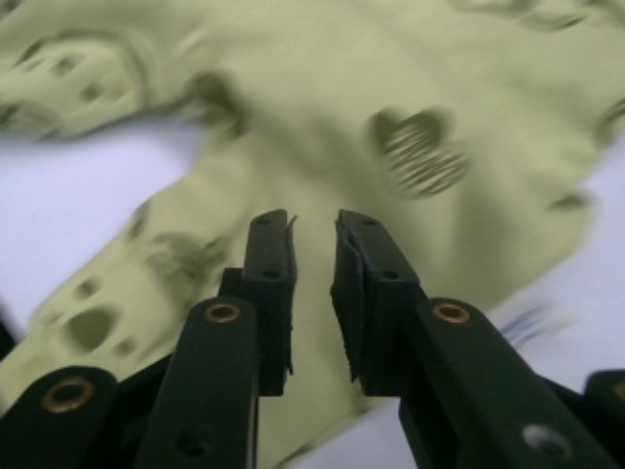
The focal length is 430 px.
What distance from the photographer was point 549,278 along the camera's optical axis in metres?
0.16

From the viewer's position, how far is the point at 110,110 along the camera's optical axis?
6.64 inches

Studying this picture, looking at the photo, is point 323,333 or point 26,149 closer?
point 323,333

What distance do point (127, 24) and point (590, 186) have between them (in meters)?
0.20

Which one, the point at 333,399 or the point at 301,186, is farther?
the point at 301,186

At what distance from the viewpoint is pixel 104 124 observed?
0.17m

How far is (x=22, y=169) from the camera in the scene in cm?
15.8

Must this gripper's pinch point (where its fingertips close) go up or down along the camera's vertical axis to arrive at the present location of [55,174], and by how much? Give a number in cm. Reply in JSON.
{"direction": "up", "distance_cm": 3.0}

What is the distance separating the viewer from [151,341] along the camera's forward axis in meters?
0.13

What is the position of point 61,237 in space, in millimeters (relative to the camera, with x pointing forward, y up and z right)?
(149, -1, -92)

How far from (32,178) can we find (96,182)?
2.5cm

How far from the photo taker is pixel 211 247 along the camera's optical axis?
151 mm

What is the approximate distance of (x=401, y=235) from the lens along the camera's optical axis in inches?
6.26

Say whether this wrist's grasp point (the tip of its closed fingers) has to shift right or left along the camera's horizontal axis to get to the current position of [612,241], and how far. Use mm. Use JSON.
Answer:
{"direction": "right", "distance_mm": 113}

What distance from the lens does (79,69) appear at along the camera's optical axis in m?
0.17

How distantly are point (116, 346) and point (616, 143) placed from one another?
209 millimetres

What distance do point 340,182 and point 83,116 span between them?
10.9 cm

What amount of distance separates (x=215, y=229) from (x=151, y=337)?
0.04 m

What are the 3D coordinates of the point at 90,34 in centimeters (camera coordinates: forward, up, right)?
(17.3, 8.6, -9.5)

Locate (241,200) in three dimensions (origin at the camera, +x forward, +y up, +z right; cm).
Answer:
(16.2, 1.3, -2.8)

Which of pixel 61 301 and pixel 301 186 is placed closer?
pixel 61 301

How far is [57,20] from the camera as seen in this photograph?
0.563 feet

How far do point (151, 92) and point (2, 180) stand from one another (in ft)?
0.22

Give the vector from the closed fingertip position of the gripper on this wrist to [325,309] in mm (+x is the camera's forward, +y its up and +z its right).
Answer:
(31, -19, 4)

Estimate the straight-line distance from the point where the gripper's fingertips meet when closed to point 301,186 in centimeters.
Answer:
5.9
